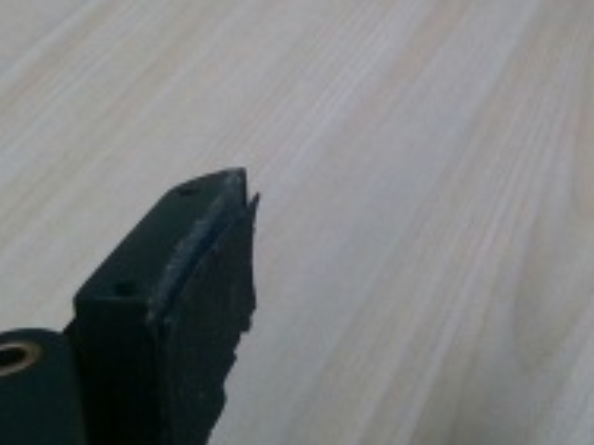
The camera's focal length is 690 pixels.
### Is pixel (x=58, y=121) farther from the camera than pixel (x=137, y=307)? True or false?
True

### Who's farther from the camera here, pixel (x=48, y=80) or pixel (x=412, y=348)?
pixel (x=48, y=80)

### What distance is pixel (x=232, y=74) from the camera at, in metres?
0.198

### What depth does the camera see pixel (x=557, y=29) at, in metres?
0.196

